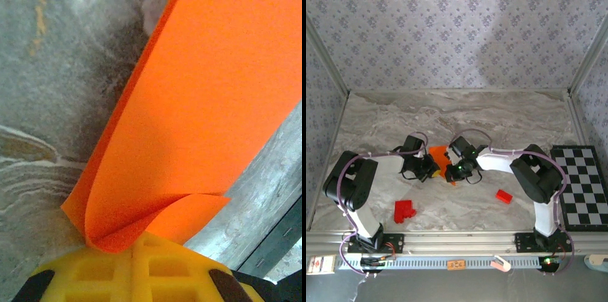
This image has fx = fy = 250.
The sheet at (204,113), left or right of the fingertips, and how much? 2.3 cm to the right.
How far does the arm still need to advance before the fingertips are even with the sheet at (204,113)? 0.5 cm.
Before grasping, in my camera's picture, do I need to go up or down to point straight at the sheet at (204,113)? Up.
